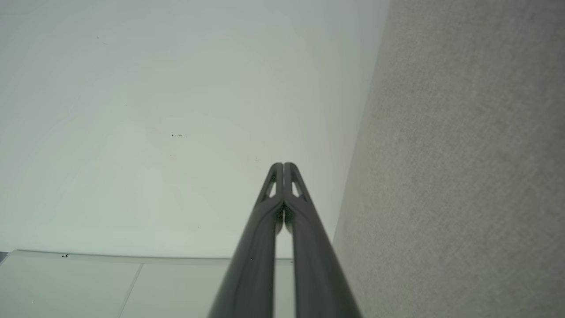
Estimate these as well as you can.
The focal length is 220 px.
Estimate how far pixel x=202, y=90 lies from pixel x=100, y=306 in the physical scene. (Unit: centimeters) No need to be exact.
84 cm
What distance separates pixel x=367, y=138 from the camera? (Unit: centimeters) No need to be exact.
35 cm
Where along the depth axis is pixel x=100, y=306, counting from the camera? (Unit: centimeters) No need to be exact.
72 cm
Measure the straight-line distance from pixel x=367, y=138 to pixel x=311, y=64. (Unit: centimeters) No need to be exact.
29 cm
